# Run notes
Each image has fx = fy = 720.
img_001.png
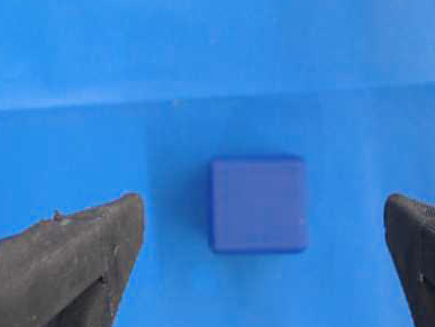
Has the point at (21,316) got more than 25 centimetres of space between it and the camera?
No.
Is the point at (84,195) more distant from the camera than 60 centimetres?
No.
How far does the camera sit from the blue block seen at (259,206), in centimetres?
29.0
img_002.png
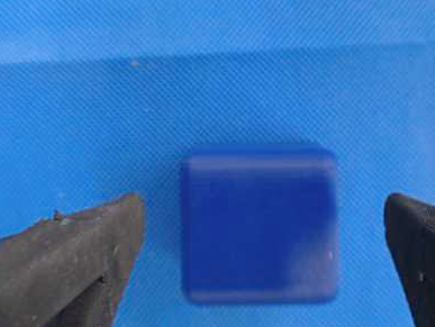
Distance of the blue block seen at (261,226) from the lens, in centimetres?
18.1
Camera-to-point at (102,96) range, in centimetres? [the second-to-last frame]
33.0
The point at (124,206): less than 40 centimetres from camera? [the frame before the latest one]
Yes.
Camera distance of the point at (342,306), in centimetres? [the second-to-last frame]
33.1
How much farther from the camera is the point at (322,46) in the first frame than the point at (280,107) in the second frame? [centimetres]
10.7
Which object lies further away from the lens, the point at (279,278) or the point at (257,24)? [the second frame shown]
point at (257,24)
